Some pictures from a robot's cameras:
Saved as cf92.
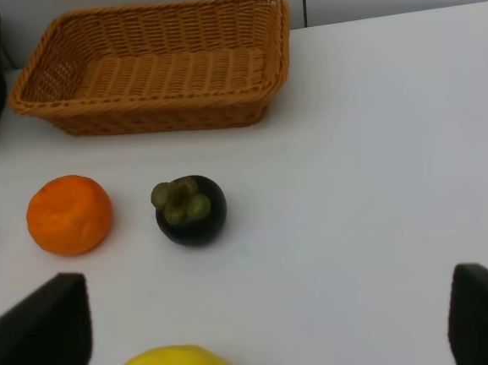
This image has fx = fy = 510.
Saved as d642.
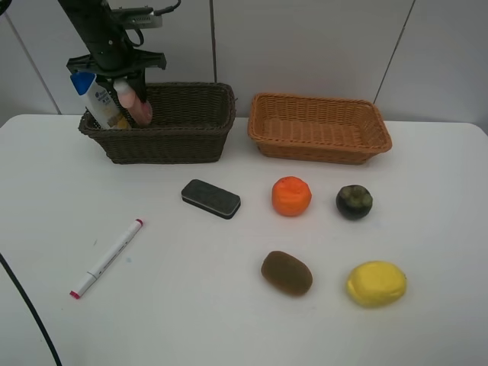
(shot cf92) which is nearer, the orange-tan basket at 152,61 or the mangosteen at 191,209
The mangosteen
